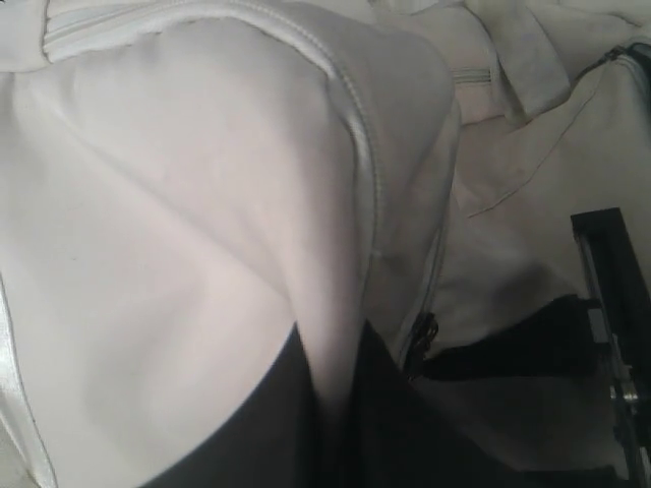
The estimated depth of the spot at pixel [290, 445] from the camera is 68 millimeters.
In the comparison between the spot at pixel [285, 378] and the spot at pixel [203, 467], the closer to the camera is the spot at pixel [203, 467].
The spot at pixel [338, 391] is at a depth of 86 millimeters.
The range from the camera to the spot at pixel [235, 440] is 70 millimeters.
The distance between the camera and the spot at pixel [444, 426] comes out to 75 millimeters.
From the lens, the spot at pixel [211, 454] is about 66 millimeters away.
